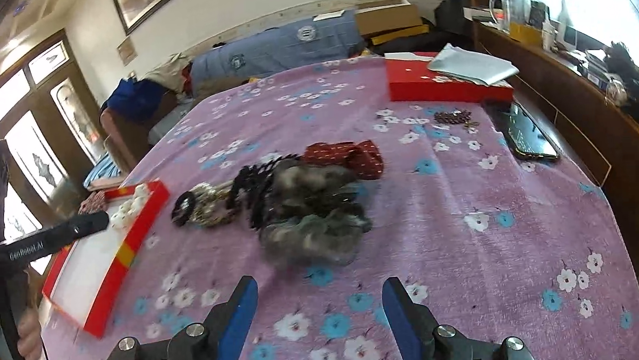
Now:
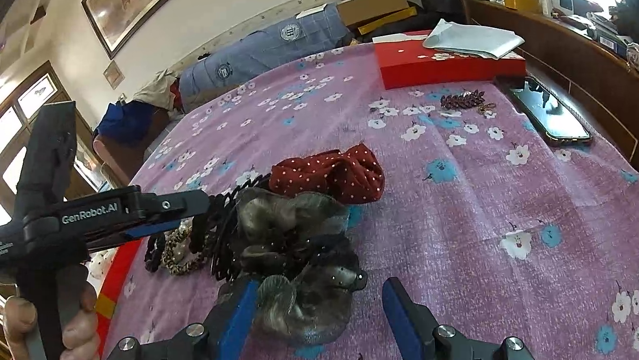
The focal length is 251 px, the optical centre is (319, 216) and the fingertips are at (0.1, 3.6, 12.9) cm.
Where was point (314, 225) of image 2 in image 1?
[337, 187]
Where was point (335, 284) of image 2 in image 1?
[351, 224]
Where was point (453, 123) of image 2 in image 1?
[441, 134]
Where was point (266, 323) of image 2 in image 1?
[299, 247]
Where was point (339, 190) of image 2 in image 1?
[353, 168]
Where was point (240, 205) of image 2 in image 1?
[279, 170]
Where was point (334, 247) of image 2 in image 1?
[352, 201]
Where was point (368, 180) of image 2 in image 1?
[373, 164]
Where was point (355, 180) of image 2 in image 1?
[365, 163]
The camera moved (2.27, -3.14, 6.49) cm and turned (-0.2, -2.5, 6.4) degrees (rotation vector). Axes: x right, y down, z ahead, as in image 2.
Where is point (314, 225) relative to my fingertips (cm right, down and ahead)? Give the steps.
Match in image 1: (337, 187)
Lens distortion: small
Without the rotation = (337, 187) rotated by (0.2, 2.5, -6.4) degrees = (345, 184)
Parallax in y = 184 − 225 = -41 px
Pixels from centre = 184 − 216 = -32 px
Depth = (focal length × move down − pixels from centre × move ahead) ÷ parallax = (251 × (-3.14) − (-32) × 6.49) ÷ (-41) = (-788.14 − (-207.68)) ÷ (-41) = -580.46 ÷ (-41) = 14.2 cm
Right of the camera = (x − centre x) × depth ÷ focal length = (314 − 319) × 14.2 ÷ 251 = -0.3 cm
Down from the camera = (y − centre y) × depth ÷ focal length = (225 − 216) × 14.2 ÷ 251 = 0.5 cm
Offset = (right, down, depth) − fingertips = (-0.3, 0.5, 14.2) − (0.1, 3.6, 12.9) = (-0.4, -3.1, 1.3) cm
Between the fingers? no
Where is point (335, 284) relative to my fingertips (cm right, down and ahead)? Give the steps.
Match in image 1: (351, 224)
Lens distortion: small
Without the rotation = (351, 224) rotated by (0.2, 2.5, -6.4) degrees = (363, 219)
Parallax in y = 219 − 284 = -65 px
Pixels from centre = 219 − 216 = 3 px
Depth = (focal length × move down − pixels from centre × move ahead) ÷ parallax = (251 × (-3.14) − 3 × 6.49) ÷ (-65) = (-788.14 − 19.47) ÷ (-65) = -807.61 ÷ (-65) = 12.4 cm
Right of the camera = (x − centre x) × depth ÷ focal length = (335 − 319) × 12.4 ÷ 251 = 0.8 cm
Down from the camera = (y − centre y) × depth ÷ focal length = (284 − 216) × 12.4 ÷ 251 = 3.4 cm
Offset = (right, down, depth) − fingertips = (0.8, 3.4, 12.4) − (0.1, 3.6, 12.9) = (0.7, -0.2, -0.5) cm
Between the fingers? yes
